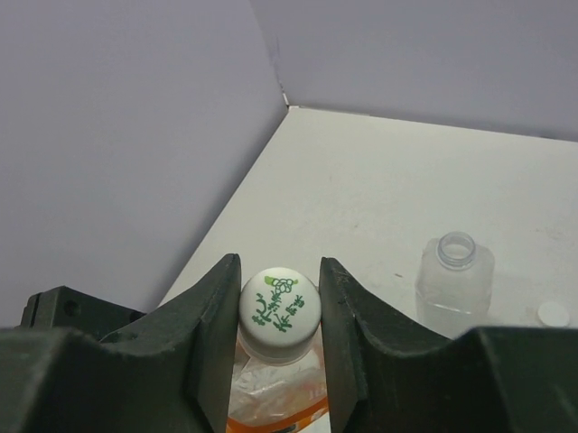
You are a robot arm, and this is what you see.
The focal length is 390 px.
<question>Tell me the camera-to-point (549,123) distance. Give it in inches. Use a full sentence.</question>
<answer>Looking through the camera, point (549,123) is about 27.4 inches away.</answer>
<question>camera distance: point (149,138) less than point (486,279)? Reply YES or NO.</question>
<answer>NO.</answer>
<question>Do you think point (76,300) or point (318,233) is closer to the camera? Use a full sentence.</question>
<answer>From the camera's viewpoint, the closer of point (76,300) and point (318,233) is point (76,300).</answer>
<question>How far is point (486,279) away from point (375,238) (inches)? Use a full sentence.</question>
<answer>The vector from point (486,279) to point (375,238) has a length of 11.1 inches.</answer>
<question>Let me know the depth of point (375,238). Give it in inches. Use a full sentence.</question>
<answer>The distance between the lens and point (375,238) is 27.3 inches.</answer>
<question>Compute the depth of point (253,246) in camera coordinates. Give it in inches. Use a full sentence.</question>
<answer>In camera coordinates, point (253,246) has a depth of 29.9 inches.</answer>
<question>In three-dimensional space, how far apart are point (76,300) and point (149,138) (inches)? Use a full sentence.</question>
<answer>Point (76,300) and point (149,138) sit about 20.4 inches from each other.</answer>
